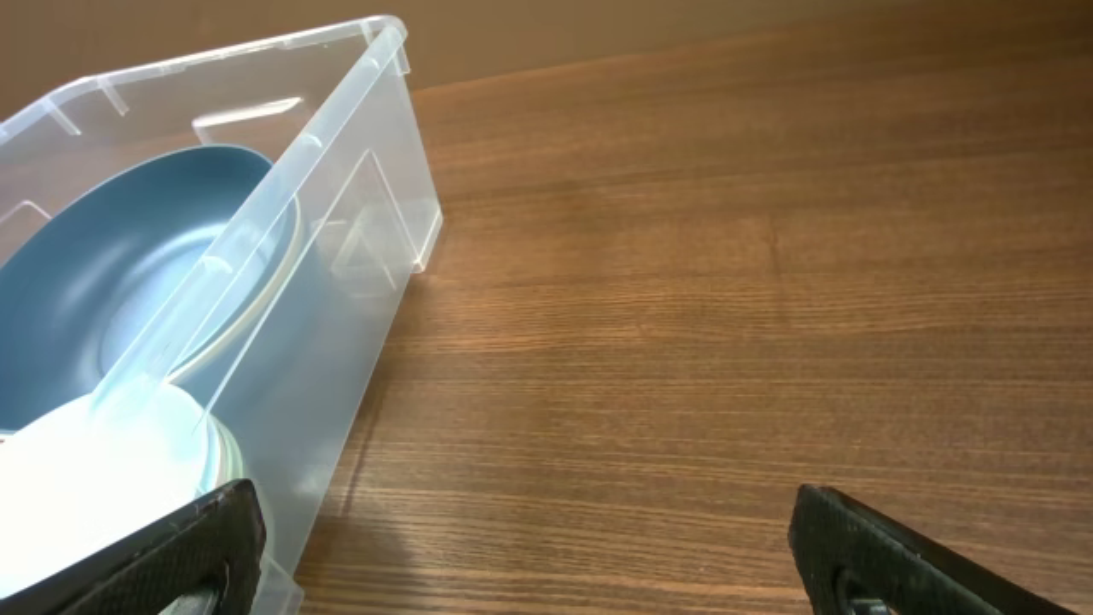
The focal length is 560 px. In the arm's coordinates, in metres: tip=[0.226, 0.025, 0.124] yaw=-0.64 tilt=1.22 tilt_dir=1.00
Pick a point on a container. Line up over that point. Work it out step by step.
Container: at (325, 204)
Going straight down, the gripper lands: below the image
Offset right in the image: about -0.110 m
Offset up in the image: about 0.169 m
Image right, in the arm's axes = (cos(yaw), sin(yaw)) = (cos(-0.64), sin(-0.64)) = (0.802, -0.597)
Image up, in the arm's axes = (-sin(yaw), cos(yaw)) = (0.597, 0.802)
Move = offset right * image right + offset up * image up = -0.110 * (0.802, -0.597) + 0.169 * (0.597, 0.802) = (0.013, 0.201) m
Target = tip + move = (0.226, 0.025) + (0.013, 0.201) = (0.239, 0.226) m
Distance to move = sqrt(0.013^2 + 0.201^2) = 0.201 m
Already lined up (within 0.02 m)? 0.201 >= 0.02, so no
